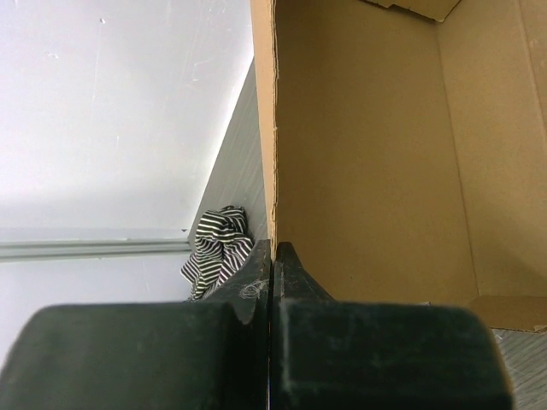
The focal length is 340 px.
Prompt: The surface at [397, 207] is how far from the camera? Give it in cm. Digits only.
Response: 22.5

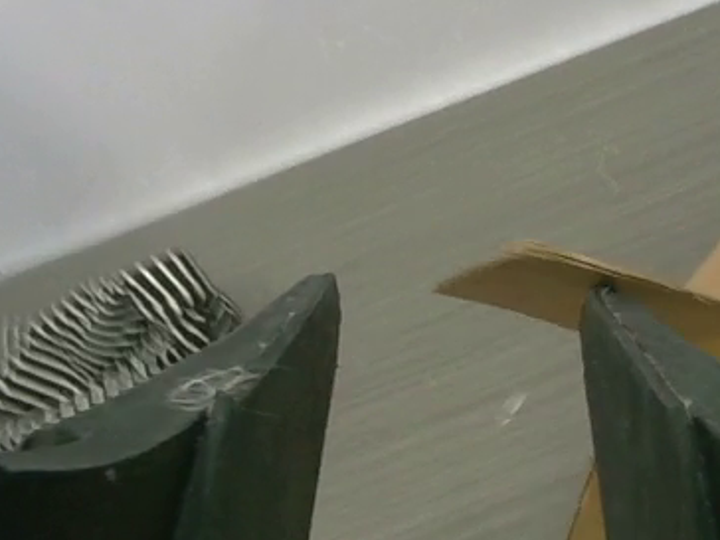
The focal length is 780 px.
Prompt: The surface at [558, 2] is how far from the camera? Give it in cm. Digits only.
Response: 64.9

